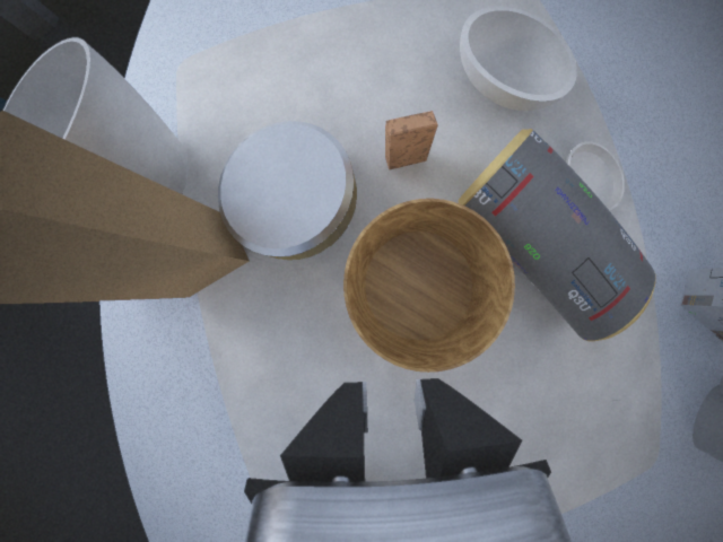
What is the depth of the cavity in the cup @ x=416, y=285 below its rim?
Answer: 2 inches.
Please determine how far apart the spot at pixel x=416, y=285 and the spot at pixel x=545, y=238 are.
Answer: 3 inches.
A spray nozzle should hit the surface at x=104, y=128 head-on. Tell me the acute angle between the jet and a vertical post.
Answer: 87°.
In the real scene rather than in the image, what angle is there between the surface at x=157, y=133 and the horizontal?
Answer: 83°.
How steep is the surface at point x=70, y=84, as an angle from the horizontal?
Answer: 86°.
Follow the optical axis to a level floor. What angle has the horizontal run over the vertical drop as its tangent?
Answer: 4°.
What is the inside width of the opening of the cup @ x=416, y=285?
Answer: 3 inches.
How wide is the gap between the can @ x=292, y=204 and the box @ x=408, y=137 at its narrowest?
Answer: 1 inch.
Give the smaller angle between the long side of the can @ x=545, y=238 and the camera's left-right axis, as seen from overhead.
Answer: 44°.
